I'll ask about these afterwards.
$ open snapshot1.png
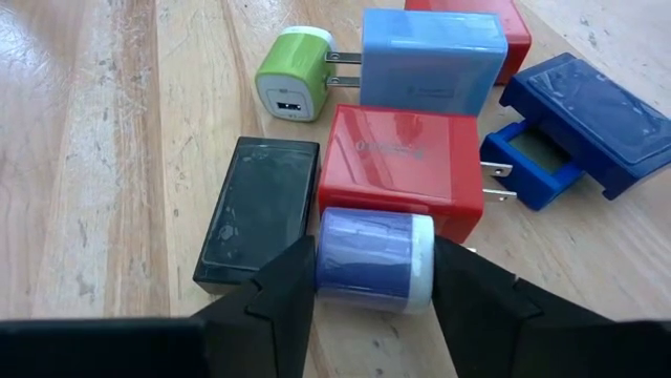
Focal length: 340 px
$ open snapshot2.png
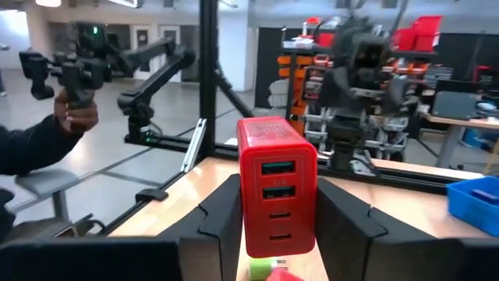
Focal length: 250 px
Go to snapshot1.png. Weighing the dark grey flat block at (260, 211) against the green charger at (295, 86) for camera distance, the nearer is the dark grey flat block.
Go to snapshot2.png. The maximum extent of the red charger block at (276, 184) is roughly 2.4 inches.
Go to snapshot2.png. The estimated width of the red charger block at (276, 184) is 1.1 inches.
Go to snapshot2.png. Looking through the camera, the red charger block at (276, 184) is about 3.4 inches away.
